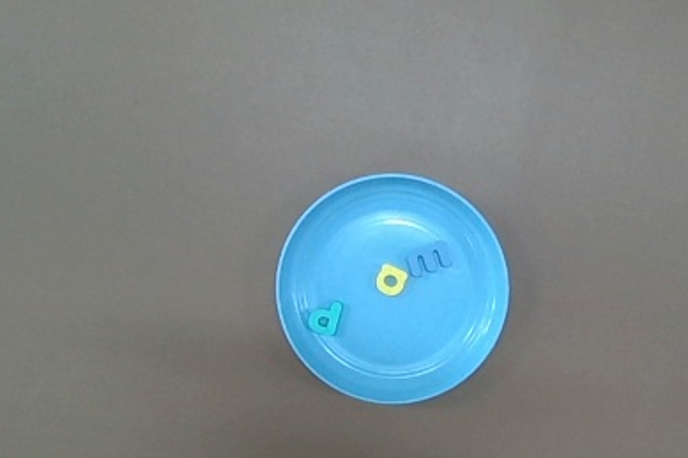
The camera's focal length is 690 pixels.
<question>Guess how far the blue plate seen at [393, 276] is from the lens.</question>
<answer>23.5 inches</answer>
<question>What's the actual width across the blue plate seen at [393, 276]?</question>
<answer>7.8 inches</answer>
